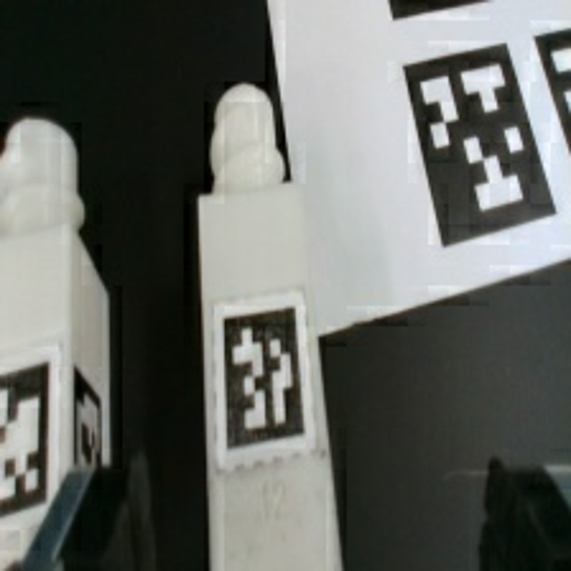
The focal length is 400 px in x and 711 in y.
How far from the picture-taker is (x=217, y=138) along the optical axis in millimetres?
131

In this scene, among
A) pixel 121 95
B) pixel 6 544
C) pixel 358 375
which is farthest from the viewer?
pixel 121 95

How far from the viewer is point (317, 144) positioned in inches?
6.24

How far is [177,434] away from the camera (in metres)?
0.13

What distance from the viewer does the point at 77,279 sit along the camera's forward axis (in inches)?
4.46

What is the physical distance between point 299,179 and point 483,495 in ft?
0.29

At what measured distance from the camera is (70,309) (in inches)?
4.19

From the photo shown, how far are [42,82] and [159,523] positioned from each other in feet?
0.36

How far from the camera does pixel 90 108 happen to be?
157 millimetres

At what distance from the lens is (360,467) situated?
131 mm

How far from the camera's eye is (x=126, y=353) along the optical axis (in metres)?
0.14

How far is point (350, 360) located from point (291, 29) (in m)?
0.09

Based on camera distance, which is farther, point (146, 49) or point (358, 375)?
point (146, 49)

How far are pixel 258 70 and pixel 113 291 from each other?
0.246ft

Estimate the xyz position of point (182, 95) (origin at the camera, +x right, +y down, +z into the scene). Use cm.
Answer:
(-4.3, -4.2, 16.1)

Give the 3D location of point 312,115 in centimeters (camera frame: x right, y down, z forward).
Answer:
(0.9, -3.7, 16.1)

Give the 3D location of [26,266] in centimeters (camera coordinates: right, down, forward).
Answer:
(-7.0, -0.2, 10.8)

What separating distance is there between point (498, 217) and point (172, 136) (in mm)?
127

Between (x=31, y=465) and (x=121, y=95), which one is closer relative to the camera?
(x=31, y=465)

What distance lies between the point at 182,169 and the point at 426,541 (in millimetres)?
112

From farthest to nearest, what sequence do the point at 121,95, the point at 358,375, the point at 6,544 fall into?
the point at 121,95 > the point at 358,375 > the point at 6,544

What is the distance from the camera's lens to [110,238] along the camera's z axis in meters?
0.14
